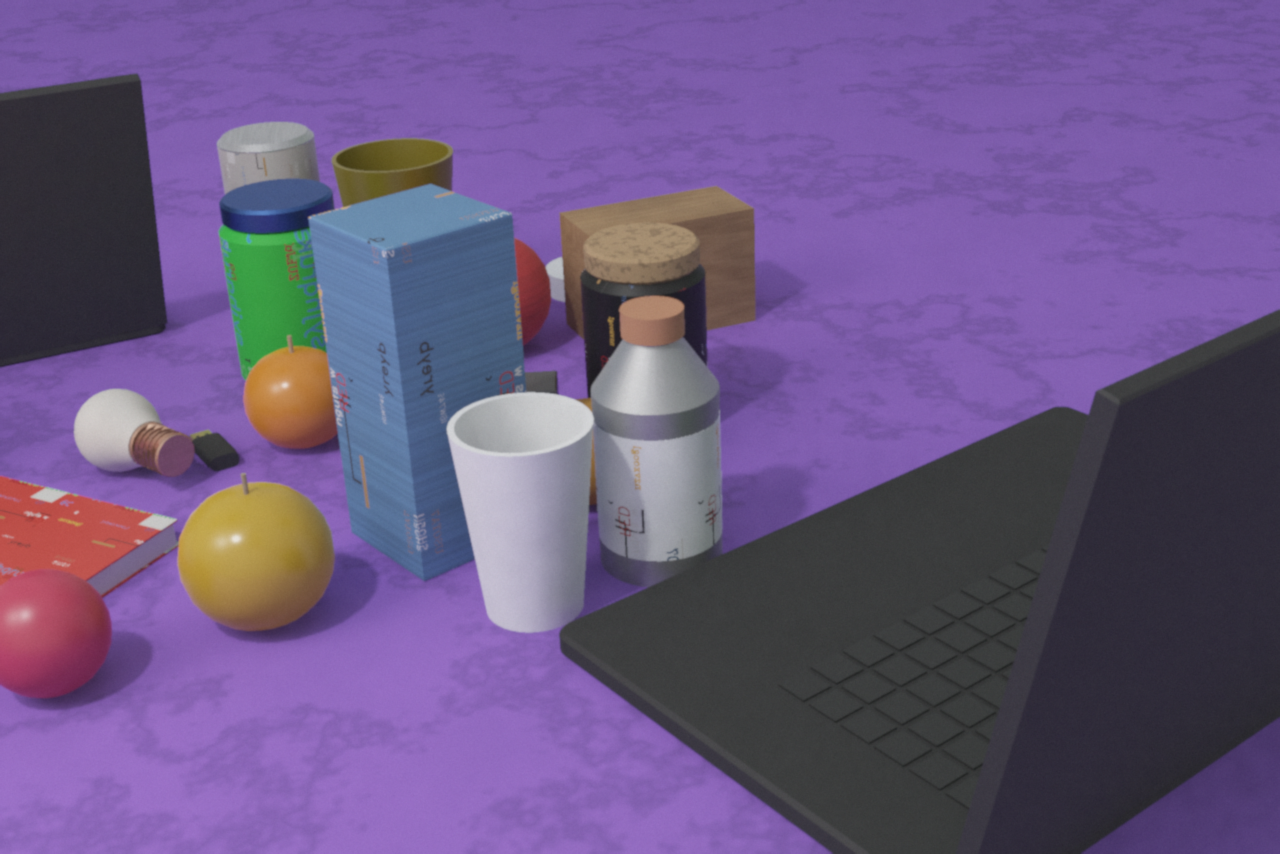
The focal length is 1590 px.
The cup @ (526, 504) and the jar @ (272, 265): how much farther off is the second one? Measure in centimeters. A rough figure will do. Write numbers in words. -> Twenty-five centimetres.
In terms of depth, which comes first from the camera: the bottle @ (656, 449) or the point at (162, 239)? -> The bottle @ (656, 449).
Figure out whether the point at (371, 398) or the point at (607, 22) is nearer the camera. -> The point at (371, 398).
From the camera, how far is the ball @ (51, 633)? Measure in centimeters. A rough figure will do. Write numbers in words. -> Sixty-eight centimetres.
